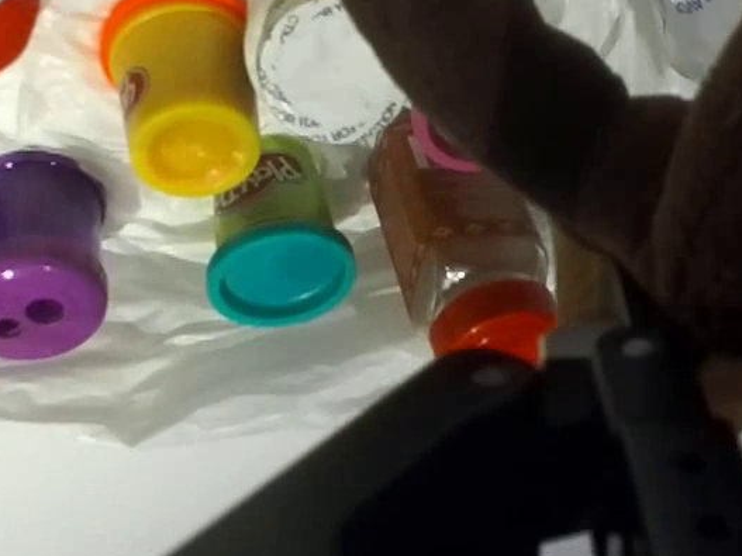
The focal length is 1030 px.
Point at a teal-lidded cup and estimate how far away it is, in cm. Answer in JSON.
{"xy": [283, 261], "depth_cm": 35.1}
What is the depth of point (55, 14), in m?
0.317
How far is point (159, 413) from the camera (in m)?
0.344
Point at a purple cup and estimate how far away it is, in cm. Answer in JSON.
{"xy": [27, 286], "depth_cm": 31.7}
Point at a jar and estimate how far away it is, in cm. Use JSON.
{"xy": [459, 230], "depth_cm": 34.0}
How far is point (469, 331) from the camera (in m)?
0.334
